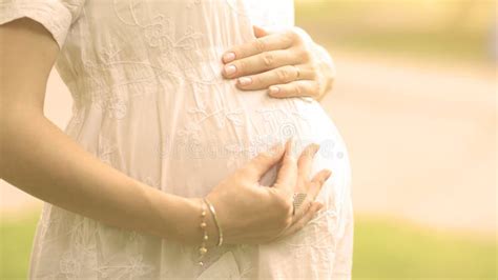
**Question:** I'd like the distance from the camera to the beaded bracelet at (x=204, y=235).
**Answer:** 134.3 cm

